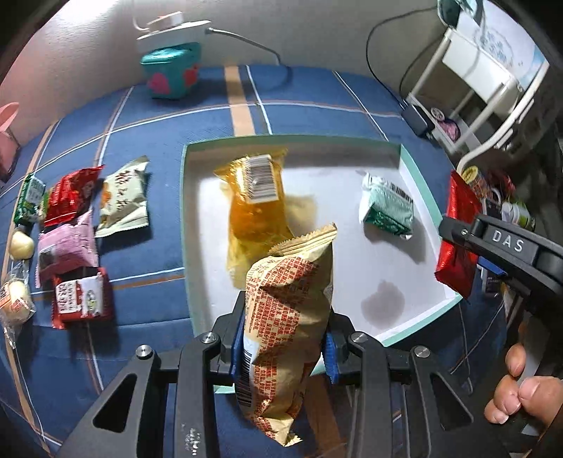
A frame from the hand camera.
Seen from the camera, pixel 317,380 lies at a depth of 16.5 cm.
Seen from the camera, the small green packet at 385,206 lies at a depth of 20.7 cm.
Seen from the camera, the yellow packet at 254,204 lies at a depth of 16.3 cm.
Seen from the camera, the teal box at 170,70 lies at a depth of 20.9 cm.
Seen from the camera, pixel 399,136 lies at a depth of 31.8 cm.
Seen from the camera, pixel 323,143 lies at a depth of 24.0 cm.
